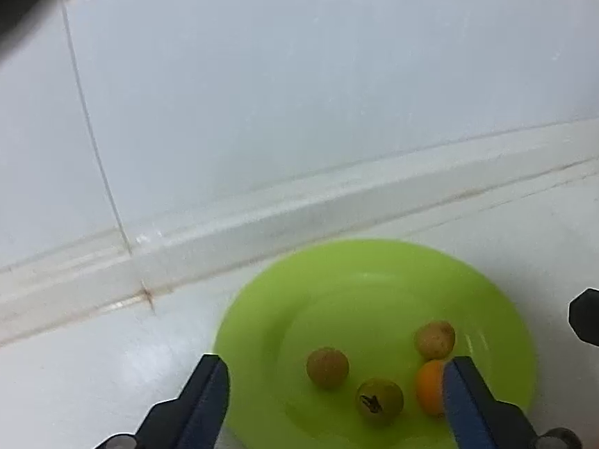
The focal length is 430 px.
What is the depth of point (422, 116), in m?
0.37
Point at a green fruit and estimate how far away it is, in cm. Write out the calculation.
Location: (376, 398)
Endpoints: (356, 402), (403, 402)
Size in the image = 403 - 356 = 47 px
Physical size ≈ 2.7 cm
Depth = focal length · physical size / size in the image = 430 · 2.7 / 47 = 24.7 cm
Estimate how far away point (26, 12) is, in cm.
17.5
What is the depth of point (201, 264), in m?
0.34
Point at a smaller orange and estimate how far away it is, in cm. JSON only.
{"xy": [427, 383], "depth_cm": 23.7}
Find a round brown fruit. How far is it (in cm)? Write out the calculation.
Location: (326, 367)
Endpoints: (308, 358), (346, 377)
Size in the image = √((346 - 308)² + (377 - 358)²) = 42 px
Physical size ≈ 2.6 cm
Depth = focal length · physical size / size in the image = 430 · 2.6 / 42 = 26.6 cm
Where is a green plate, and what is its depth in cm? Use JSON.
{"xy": [361, 298], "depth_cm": 32.2}
